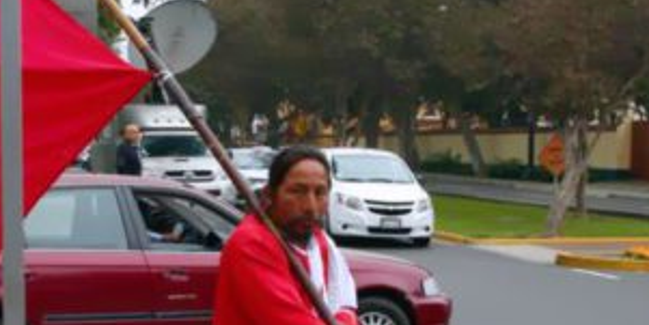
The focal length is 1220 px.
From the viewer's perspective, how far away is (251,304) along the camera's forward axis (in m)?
3.33

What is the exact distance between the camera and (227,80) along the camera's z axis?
160 ft

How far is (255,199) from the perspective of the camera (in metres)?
3.43

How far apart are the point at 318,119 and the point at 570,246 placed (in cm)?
3454

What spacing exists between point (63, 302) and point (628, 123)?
133 ft

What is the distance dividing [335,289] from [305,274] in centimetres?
28

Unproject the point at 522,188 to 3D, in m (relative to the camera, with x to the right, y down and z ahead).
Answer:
(6.48, 0.87, 40.83)

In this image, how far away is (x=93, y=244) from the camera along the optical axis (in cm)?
802

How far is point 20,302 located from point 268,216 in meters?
0.98

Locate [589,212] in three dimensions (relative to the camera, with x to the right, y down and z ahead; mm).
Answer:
(6147, 1173, 29012)

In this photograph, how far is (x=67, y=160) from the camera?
131 inches

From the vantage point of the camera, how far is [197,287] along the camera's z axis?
26.6ft

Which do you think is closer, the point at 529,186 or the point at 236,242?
the point at 236,242

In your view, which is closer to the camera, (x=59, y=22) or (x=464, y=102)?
(x=59, y=22)

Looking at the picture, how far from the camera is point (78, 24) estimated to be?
344 centimetres

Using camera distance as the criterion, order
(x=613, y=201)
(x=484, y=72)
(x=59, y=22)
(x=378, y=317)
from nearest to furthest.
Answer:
(x=59, y=22), (x=378, y=317), (x=484, y=72), (x=613, y=201)

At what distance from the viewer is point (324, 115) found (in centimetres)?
4828

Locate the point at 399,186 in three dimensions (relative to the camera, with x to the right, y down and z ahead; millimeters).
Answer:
(1156, 373, 19072)

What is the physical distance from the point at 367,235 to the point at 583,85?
4576 millimetres

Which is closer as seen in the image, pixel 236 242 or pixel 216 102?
pixel 236 242

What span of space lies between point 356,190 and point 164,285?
1084 cm

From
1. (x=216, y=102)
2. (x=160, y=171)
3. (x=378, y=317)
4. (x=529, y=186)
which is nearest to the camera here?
(x=378, y=317)

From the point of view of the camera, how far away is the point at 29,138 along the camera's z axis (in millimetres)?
3289
